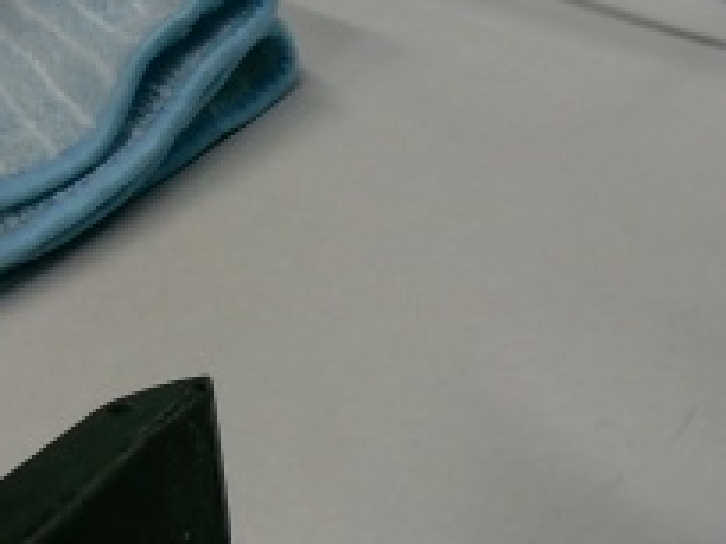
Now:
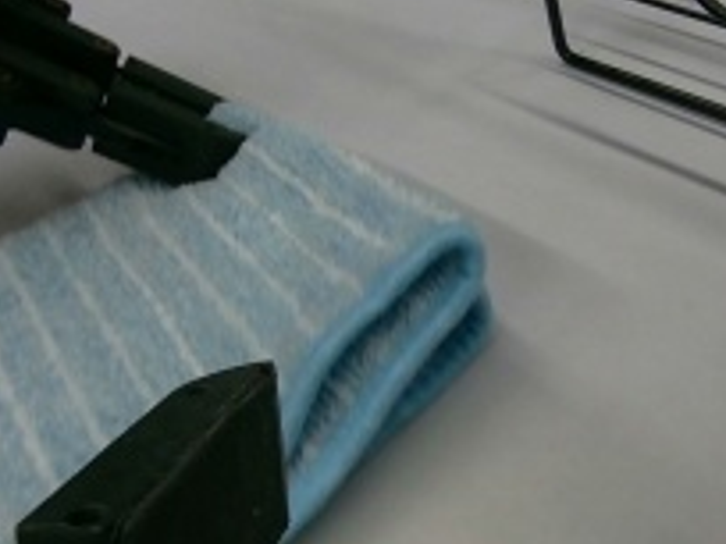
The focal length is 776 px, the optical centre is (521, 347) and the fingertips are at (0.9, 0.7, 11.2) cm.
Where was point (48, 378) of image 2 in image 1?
out of view
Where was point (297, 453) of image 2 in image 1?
[127, 137]
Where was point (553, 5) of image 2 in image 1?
out of view
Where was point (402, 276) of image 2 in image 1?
out of view
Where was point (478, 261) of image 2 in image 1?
out of view
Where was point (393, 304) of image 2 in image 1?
[199, 19]
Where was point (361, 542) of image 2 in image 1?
[181, 210]
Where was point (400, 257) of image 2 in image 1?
out of view
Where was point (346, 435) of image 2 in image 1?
[165, 118]
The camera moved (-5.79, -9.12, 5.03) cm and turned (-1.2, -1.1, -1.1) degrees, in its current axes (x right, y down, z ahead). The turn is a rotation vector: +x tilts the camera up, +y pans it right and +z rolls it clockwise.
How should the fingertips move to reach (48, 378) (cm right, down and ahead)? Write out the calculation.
In image 1: out of view, so can't triangulate
Estimated depth ≈ 19.4 cm
Right of the camera = (x - centre x) × depth / focal length = (48 - 521) × 19.4 / 776 = -11.8 cm
Down from the camera = (y - centre y) × depth / focal length = (378 - 347) × 19.4 / 776 = 0.8 cm
Offset = (right, down, depth) - fingertips = (-11.8, 0.8, 19.4) - (0.9, 0.7, 11.2) = (-12.7, 0.1, 8.2) cm
Would closing now pinch that exact spot? no
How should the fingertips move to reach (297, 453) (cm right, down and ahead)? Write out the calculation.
In image 1: (127, 137)
Lens distortion: small
Corrected for the turn = (127, 137) rotated by (1.2, 1.1, 1.1) degrees = (148, 114)
Disparity in y = 114 - 453 = -339 px
Pixels from centre = 114 - 347 = -233 px
Depth = (focal length × move down - pixels from centre × move ahead) / disparity = (776 × (-9.12) - (-233) × 5.03) / (-339) = (-7077.12 - (-1171.99)) / (-339) = -5905.13 / (-339) = 17.4 cm
Right of the camera = (x - centre x) × depth / focal length = (297 - 521) × 17.4 / 776 = -5.0 cm
Down from the camera = (y - centre y) × depth / focal length = (453 - 347) × 17.4 / 776 = 2.4 cm
Offset = (right, down, depth) - fingertips = (-5.0, 2.4, 17.4) - (0.9, 0.7, 11.2) = (-5.9, 1.7, 6.2) cm
Would closing now pinch that exact spot? no
